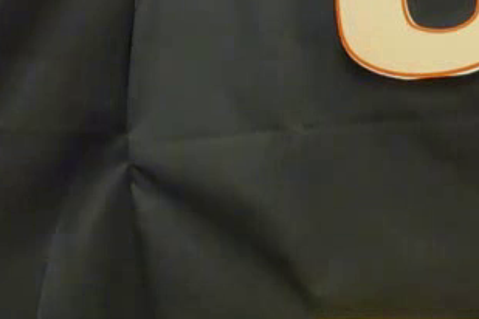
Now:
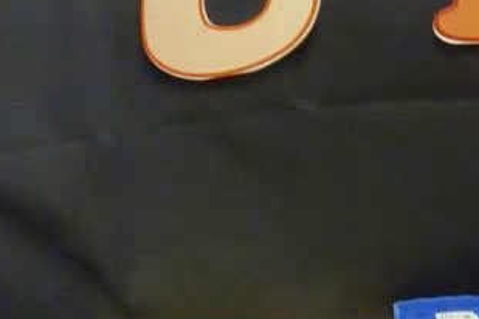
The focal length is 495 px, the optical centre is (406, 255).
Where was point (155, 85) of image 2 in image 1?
[354, 82]
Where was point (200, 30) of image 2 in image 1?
[406, 30]
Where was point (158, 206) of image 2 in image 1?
[359, 201]
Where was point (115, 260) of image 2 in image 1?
[307, 253]
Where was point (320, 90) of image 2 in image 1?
out of view
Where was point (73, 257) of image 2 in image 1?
[259, 249]
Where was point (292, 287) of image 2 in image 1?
out of view
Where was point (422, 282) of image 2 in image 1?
out of view
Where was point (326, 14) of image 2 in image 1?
out of view
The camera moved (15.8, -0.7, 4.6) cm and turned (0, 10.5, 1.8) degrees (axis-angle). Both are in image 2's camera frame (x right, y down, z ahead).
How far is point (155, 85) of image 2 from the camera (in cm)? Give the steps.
In image 1: (354, 82)
Lens distortion: too large to triangulate
Depth ~ 61.0 cm
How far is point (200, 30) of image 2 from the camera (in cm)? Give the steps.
In image 1: (406, 30)
Lens distortion: too large to triangulate
Depth ~ 58.9 cm
